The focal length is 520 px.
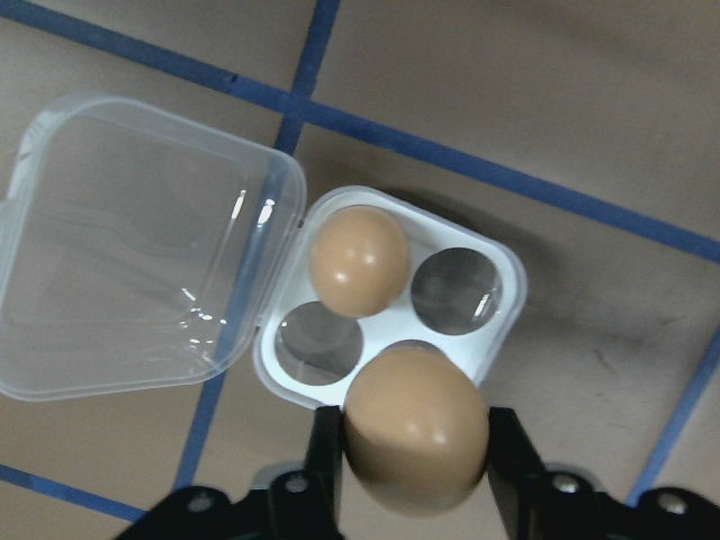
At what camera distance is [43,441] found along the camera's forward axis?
0.953 feet

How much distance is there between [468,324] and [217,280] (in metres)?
0.128

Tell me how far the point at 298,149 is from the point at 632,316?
0.188 m

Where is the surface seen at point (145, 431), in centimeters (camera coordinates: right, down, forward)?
(-12.1, 8.9, 28.8)

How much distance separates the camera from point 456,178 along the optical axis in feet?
0.829

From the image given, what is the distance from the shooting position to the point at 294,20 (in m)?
0.239

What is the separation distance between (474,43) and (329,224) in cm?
10.9

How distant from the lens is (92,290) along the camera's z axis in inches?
10.55

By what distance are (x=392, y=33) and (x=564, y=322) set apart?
0.165 meters

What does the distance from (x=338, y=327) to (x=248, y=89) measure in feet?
0.400

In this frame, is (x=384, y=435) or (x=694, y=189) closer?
(x=384, y=435)

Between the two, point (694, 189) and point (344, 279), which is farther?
point (694, 189)

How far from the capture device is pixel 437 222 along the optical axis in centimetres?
23.2

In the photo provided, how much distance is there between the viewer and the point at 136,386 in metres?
0.275

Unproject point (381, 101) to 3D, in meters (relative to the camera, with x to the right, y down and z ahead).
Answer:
(0.008, -0.080, 0.246)

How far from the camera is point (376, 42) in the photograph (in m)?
0.240

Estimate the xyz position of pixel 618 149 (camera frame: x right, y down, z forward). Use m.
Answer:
(0.120, -0.058, 0.247)

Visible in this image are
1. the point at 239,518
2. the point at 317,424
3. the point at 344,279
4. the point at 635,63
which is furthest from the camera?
the point at 635,63

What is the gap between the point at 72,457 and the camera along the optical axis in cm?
29.3

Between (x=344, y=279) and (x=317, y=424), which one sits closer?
(x=317, y=424)

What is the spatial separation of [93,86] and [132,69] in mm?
21

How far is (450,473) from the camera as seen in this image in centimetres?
13.9

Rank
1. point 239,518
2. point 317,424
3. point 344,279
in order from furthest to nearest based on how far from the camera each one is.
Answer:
point 344,279 > point 317,424 > point 239,518
